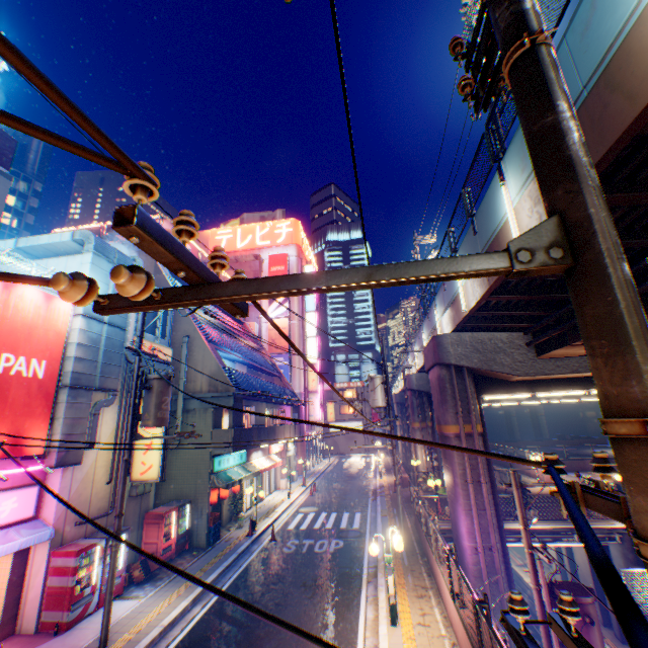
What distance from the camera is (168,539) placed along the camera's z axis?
14.3 metres

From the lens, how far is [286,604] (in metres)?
10.7

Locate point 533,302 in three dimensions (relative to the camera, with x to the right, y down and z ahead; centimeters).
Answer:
(787, -82, 1220)

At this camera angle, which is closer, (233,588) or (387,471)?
(233,588)

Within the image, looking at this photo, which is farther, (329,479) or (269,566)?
(329,479)

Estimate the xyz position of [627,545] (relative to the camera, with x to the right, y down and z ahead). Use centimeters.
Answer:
(1484, 1082, 1585)

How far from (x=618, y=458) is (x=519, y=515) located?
395 inches

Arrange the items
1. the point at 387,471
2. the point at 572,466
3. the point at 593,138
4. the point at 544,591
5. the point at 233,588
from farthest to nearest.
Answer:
the point at 387,471, the point at 572,466, the point at 233,588, the point at 544,591, the point at 593,138

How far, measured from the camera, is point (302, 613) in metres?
10.2

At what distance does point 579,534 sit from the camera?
83cm

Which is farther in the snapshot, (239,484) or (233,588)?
(239,484)

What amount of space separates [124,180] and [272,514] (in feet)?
237

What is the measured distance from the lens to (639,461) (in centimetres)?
109

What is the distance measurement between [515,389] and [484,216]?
31.2 feet

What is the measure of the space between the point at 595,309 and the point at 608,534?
73.9 ft

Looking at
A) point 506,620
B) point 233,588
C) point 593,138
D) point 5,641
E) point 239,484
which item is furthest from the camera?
point 239,484

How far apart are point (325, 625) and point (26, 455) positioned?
1006 centimetres

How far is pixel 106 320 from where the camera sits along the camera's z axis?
1256 cm

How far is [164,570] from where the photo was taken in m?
13.3

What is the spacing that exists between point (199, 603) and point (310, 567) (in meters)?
4.38

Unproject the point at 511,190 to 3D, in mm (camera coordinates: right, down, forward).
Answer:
(4692, -3326, 8094)

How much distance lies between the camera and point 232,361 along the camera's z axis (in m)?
25.0

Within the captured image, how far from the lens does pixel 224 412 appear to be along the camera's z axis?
790 inches
